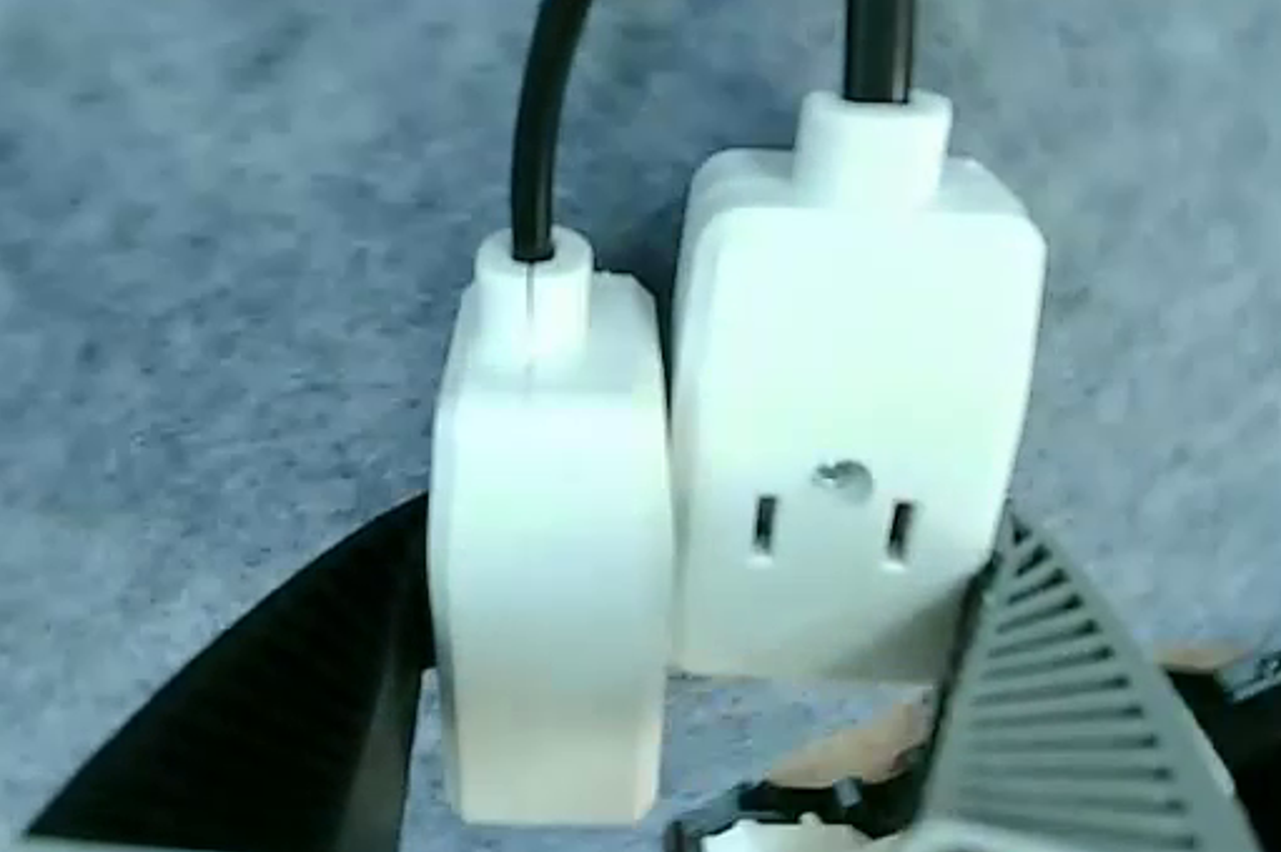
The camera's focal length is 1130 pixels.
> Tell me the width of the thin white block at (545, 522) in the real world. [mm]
Close to 21 mm.
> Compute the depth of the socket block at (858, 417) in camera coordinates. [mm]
Estimated at 98 mm.
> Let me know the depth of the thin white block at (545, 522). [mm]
The camera is 99 mm from the thin white block at (545, 522).
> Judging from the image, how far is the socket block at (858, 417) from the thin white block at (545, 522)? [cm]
About 3 cm, straight-line.
